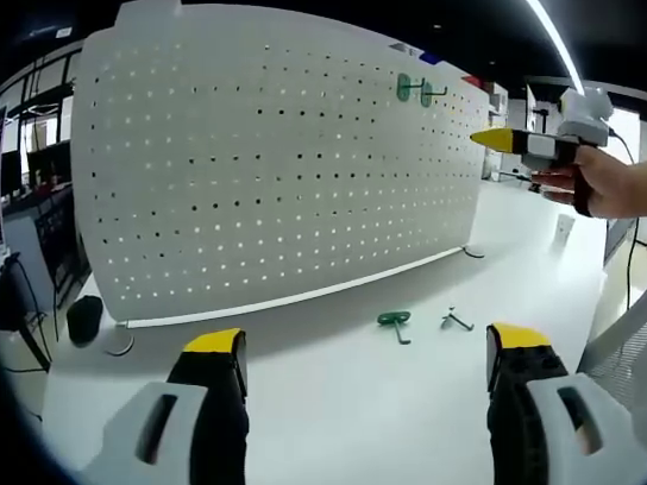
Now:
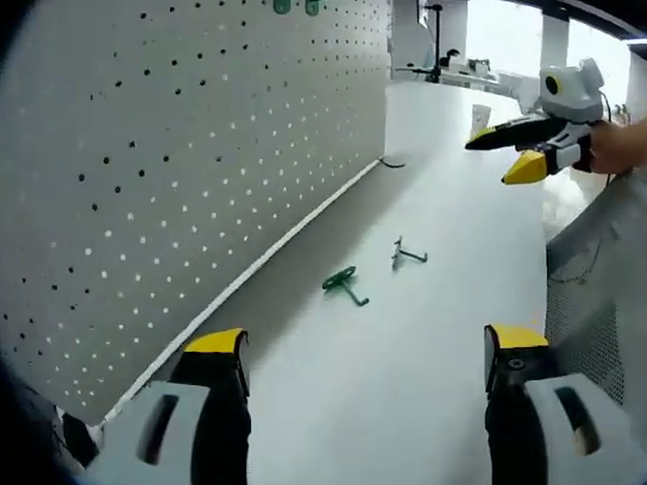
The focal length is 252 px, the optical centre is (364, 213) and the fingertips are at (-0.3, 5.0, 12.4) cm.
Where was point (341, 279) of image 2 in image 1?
[395, 319]
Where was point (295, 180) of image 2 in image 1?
[383, 236]
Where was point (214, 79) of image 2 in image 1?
[331, 135]
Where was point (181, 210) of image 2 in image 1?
[275, 220]
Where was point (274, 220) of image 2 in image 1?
[352, 262]
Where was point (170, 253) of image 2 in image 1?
[258, 245]
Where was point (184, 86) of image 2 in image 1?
[303, 133]
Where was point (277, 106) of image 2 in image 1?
[379, 173]
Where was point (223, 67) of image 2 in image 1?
[345, 129]
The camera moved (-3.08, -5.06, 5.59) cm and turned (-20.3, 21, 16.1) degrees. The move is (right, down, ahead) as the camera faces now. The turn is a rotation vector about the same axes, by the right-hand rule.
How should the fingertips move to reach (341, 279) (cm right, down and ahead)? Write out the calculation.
Same point in image 1: (395, 319)
Lens distortion: too large to triangulate
Estimated depth ≈ 28.2 cm
Right of the camera = (x − centre x) × depth / focal length = (341 − 364) × 28.2 / 252 = -2.6 cm
Down from the camera = (y − centre y) × depth / focal length = (279 − 213) × 28.2 / 252 = 7.4 cm
From the fingertips = (right, down, depth) − fingertips = (-2.6, 7.4, 28.2) − (-0.3, 5.0, 12.4) = (-2.3, 2.4, 15.8) cm
Between the fingers? no
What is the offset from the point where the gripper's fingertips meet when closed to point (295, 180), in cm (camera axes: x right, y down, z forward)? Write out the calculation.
Same point in image 1: (383, 236)
Lens distortion: small
Corrected for the turn = (383, 236) rotated by (20.3, -21, -16.1) degrees = (281, 152)
Shift in y = 152 − 180 = -28 px
Pixels from centre = 152 − 213 = -61 px
Depth = (focal length × move down − pixels from centre × move ahead) / shift = (252 × (-5.06) − (-61) × 5.59) / (-28) = (-1275.12 − (-340.99)) / (-28) = -934.13 / (-28) = 33.4 cm
Right of the camera ≈ -9.4 cm
Down from the camera ≈ -4.6 cm
From the fingertips = (right, down, depth) − fingertips = (-9.4, -4.6, 33.4) − (-0.3, 5.0, 12.4) = (-9.1, -9.6, 21.0) cm
Between the fingers? no
